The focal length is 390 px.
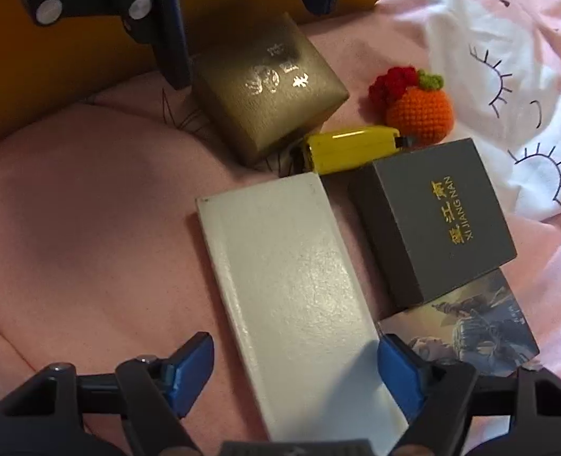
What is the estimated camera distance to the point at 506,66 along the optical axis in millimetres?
264

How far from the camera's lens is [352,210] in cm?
21.1

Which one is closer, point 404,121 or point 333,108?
point 333,108

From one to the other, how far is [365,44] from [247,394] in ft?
0.729

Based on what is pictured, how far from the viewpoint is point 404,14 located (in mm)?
264

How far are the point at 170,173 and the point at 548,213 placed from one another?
256mm

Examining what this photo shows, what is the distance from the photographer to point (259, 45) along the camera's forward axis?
0.187 metres

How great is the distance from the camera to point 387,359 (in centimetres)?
13.1

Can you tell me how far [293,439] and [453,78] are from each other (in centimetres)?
25.8

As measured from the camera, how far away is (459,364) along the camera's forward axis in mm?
95

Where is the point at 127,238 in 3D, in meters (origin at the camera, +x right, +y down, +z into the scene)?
(-0.070, 0.004, 0.174)

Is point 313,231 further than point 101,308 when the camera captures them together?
Yes

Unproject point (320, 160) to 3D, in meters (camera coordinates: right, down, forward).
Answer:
(0.020, -0.033, 0.193)

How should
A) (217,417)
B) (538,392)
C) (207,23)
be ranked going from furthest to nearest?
(207,23), (217,417), (538,392)

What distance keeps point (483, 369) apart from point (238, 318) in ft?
0.418

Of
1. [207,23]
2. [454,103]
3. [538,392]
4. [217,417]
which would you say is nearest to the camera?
[538,392]

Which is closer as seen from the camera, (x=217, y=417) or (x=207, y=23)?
(x=217, y=417)

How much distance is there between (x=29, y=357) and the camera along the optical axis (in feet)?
0.450

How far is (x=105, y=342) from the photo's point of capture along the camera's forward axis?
0.152 m

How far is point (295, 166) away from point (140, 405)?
158 millimetres

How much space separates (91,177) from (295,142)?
108mm

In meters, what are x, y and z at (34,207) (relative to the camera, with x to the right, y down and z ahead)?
(-0.120, -0.011, 0.168)

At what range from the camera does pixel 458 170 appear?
0.200 meters
